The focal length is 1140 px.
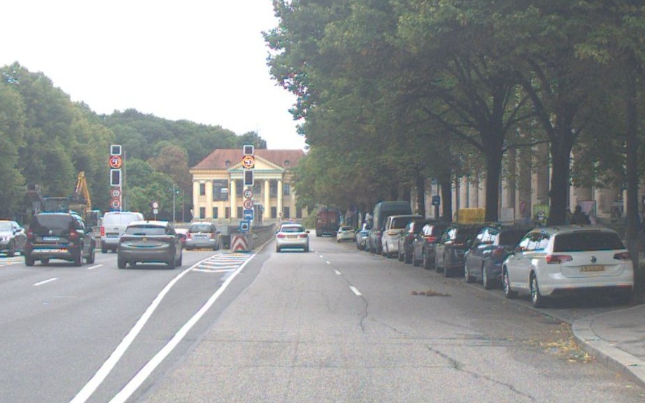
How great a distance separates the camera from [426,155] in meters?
51.8

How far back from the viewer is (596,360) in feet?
41.6

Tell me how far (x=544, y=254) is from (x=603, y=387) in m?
10.7

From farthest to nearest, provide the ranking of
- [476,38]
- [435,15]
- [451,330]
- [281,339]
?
[476,38], [435,15], [451,330], [281,339]

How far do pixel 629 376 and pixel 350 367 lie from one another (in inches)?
112

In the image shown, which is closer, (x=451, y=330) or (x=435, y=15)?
(x=451, y=330)

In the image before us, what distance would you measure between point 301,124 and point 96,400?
3296 centimetres

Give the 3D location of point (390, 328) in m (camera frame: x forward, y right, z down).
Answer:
(16.31, 0.98, 1.75)

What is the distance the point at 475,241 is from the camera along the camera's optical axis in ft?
97.0

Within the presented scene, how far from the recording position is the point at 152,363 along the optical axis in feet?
39.5

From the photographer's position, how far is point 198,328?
16144mm

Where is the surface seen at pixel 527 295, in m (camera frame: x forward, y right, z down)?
(23.65, 4.29, 1.87)

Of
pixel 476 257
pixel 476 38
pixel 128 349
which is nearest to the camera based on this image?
pixel 128 349

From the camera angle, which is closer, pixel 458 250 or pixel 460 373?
pixel 460 373

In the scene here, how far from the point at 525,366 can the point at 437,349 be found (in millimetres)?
1681

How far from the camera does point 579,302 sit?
2104cm

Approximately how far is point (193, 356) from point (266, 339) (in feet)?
6.57

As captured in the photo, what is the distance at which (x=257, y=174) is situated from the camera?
6917 centimetres

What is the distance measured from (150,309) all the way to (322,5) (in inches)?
258

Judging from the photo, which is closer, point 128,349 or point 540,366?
point 540,366

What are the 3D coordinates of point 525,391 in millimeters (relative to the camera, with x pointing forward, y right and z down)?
(10301, 1842, 1646)

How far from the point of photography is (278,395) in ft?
32.6

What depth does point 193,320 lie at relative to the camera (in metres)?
17.2
